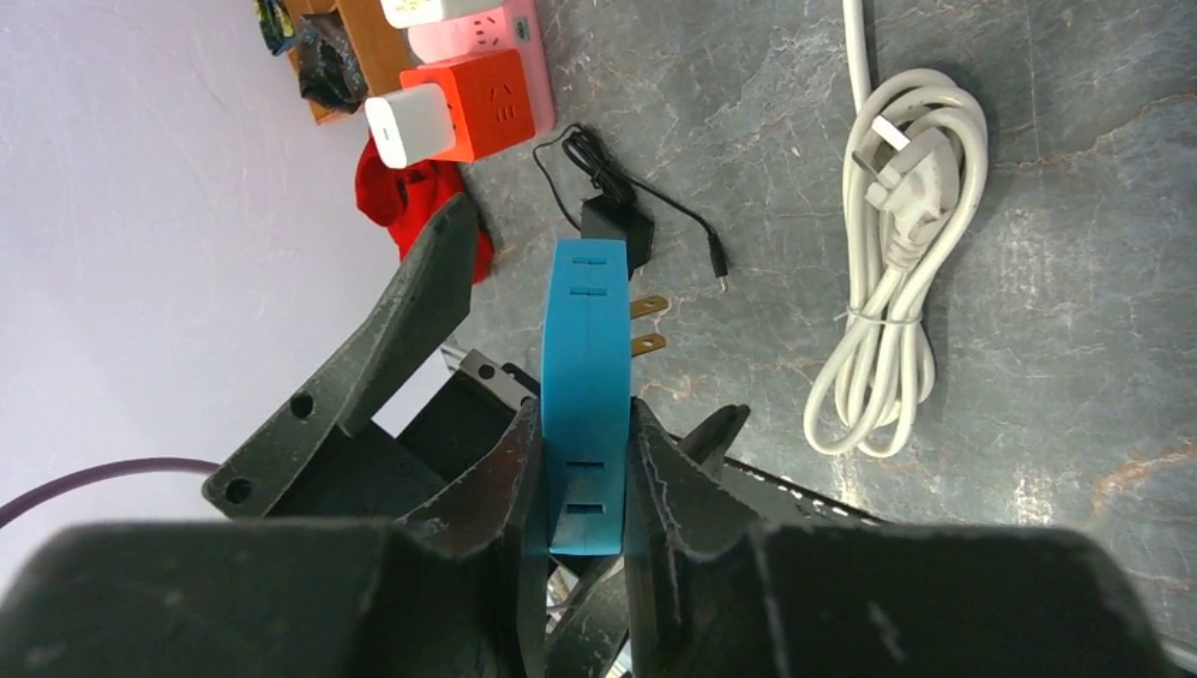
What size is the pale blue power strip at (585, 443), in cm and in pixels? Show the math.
Physical size ≈ 6.8 cm
Edge pixels: (585, 240), (585, 554)
Apparent size = 554 - 240 = 314 px
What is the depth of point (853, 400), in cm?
30.3
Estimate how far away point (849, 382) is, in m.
0.307
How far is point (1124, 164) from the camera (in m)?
0.205
